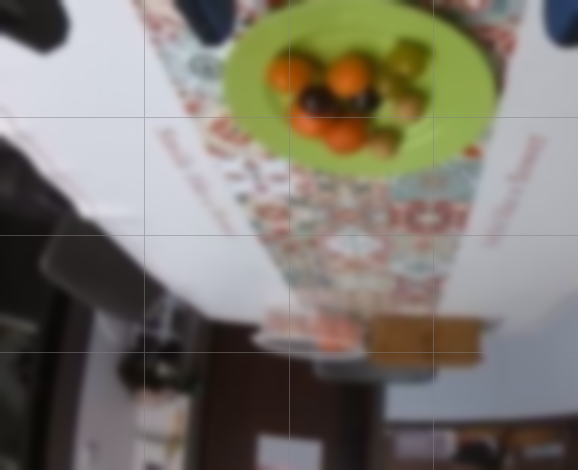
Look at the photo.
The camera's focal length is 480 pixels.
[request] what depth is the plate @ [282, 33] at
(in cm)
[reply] Maybe 32.2 centimeters.
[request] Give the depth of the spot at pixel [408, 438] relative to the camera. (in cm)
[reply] I'd estimate 203.3 centimeters.
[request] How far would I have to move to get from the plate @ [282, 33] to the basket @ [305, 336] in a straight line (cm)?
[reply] Estimated: 79.2 centimeters.
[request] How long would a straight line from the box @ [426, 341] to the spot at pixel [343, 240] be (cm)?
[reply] I get 47.4 centimeters.
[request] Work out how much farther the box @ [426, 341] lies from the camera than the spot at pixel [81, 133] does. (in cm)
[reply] Around 50.8 centimeters deeper.
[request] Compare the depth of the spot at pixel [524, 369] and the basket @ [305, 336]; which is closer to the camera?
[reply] The basket @ [305, 336] is the nearer one.
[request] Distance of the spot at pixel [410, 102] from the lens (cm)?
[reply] About 36.0 centimeters from the camera.
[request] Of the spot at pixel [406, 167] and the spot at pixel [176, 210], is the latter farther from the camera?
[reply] Yes.
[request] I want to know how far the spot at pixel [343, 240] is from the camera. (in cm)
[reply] Approximately 69.0 centimeters.
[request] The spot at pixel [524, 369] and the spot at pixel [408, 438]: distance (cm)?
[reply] Around 62.0 centimeters.
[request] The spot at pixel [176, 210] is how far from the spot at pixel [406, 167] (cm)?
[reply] Approximately 36.1 centimeters.
